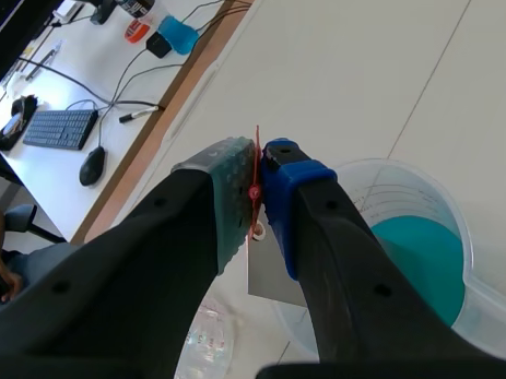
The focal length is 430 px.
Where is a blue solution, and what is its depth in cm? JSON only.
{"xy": [178, 33], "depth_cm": 98.4}
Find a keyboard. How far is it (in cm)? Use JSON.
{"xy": [59, 130], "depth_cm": 119.8}
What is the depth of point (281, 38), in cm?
44.8
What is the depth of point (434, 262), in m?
0.225
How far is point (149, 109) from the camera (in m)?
0.978
